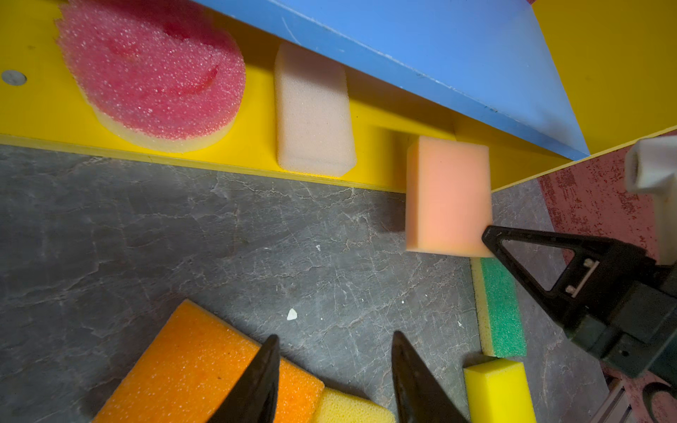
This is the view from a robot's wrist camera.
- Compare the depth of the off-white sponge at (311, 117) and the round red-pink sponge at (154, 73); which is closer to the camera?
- the round red-pink sponge
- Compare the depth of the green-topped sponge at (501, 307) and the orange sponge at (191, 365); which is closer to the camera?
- the orange sponge
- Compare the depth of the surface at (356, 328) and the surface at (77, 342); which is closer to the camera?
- the surface at (77, 342)
